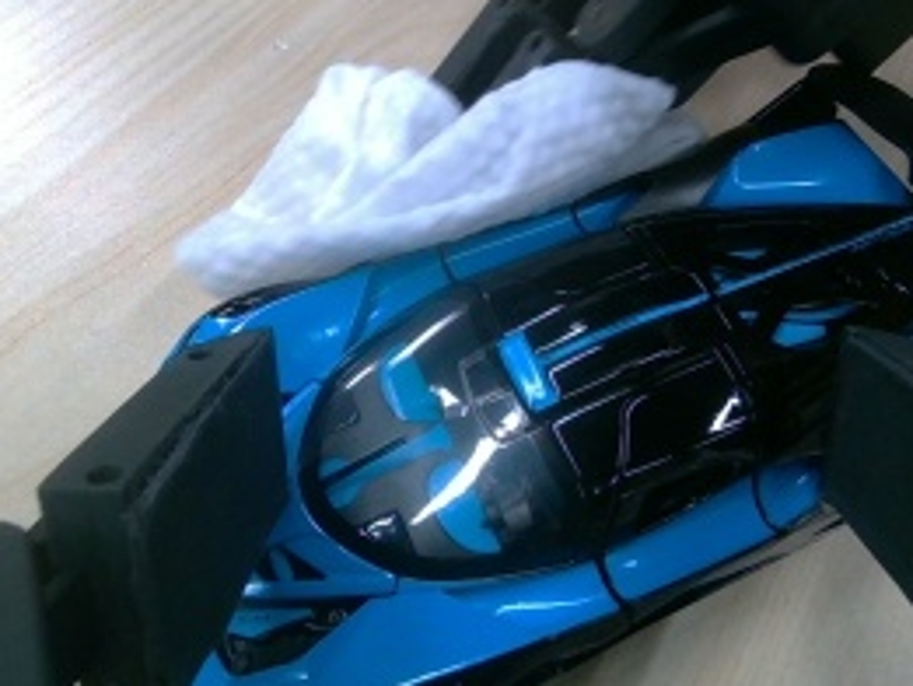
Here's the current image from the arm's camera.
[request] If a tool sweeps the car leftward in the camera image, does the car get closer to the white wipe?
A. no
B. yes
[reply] B. yes
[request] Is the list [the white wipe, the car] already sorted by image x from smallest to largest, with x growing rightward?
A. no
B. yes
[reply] B. yes
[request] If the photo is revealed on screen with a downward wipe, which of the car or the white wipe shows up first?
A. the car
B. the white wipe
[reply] B. the white wipe
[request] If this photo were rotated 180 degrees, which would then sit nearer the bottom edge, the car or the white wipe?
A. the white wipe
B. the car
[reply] A. the white wipe
